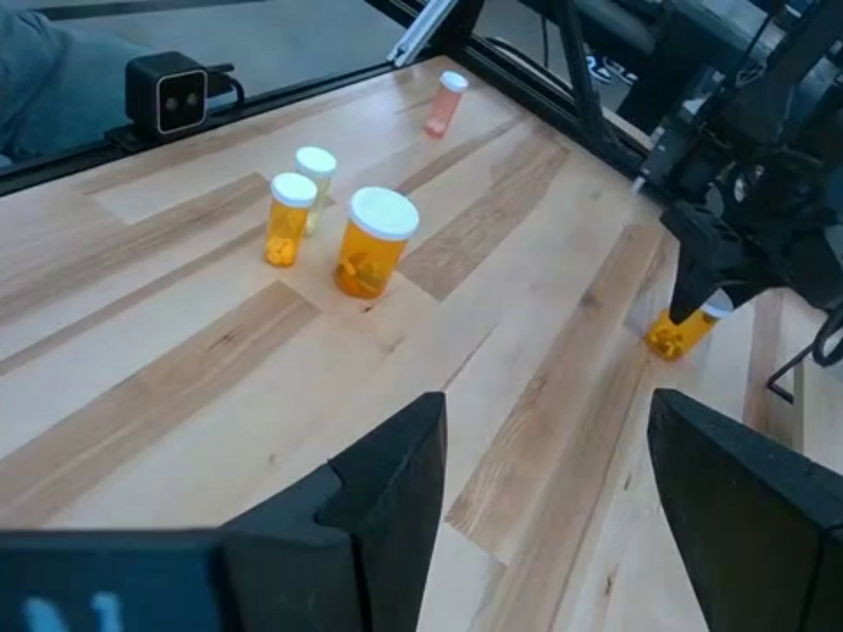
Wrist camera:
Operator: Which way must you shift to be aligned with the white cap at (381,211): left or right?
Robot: left
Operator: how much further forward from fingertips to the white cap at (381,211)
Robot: about 10.6 in
